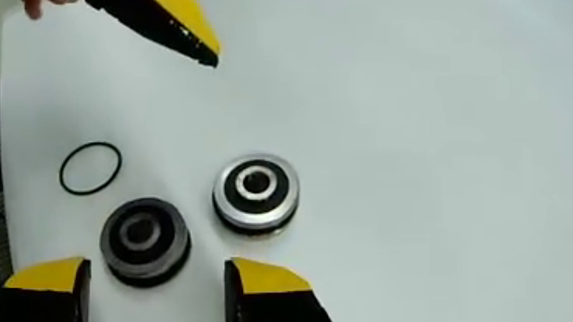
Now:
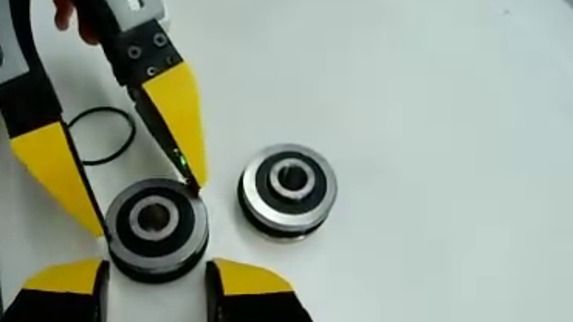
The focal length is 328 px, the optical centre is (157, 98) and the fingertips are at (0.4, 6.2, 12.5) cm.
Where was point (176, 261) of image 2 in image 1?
[162, 265]
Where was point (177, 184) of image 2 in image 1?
[158, 201]
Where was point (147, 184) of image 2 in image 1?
[133, 204]
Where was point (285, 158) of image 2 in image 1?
[249, 166]
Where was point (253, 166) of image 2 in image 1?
[222, 176]
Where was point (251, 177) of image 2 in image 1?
[221, 186]
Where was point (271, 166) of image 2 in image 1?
[237, 175]
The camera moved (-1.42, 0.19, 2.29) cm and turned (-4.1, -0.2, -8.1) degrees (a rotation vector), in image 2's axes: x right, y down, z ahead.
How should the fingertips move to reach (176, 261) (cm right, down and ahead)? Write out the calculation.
Match in image 1: (162, 265)
Lens distortion: too large to triangulate
Depth by eye: about 10.9 cm
Right of the camera: about 0.7 cm
Down from the camera: about 5.9 cm
From the fingertips = (right, down, depth) - fingertips = (0.7, 5.9, 10.9) - (0.4, 6.2, 12.5) = (0.3, -0.3, -1.6) cm
Between the fingers? yes
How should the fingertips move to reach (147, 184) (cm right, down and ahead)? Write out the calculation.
Match in image 1: (133, 204)
Lens distortion: too large to triangulate
Depth by eye: about 13.4 cm
Right of the camera = (x - centre x) * depth / focal length = (147 - 157) * 13.4 / 328 = -0.4 cm
Down from the camera = (y - centre y) * depth / focal length = (184 - 98) * 13.4 / 328 = 3.5 cm
From the fingertips = (right, down, depth) - fingertips = (-0.4, 3.5, 13.4) - (0.4, 6.2, 12.5) = (-0.8, -2.7, 0.9) cm
Between the fingers? no
